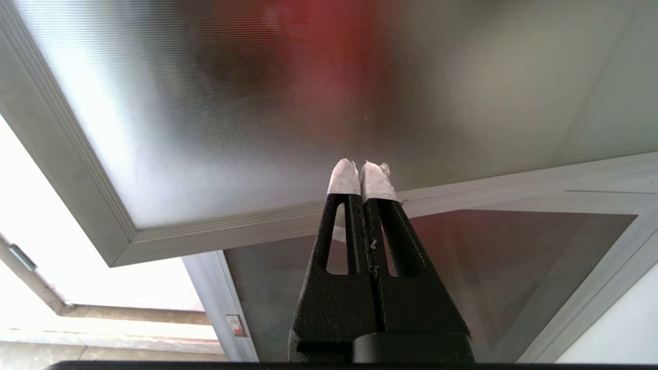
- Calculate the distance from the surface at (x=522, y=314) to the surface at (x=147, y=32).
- About 66.0 centimeters
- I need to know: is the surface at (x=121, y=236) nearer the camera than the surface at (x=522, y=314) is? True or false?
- True
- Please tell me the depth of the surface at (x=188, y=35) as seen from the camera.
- About 16.7 centimeters
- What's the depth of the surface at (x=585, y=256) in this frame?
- About 46.5 centimeters
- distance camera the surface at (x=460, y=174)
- About 28.1 centimeters
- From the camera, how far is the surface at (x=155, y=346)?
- About 115.0 centimeters
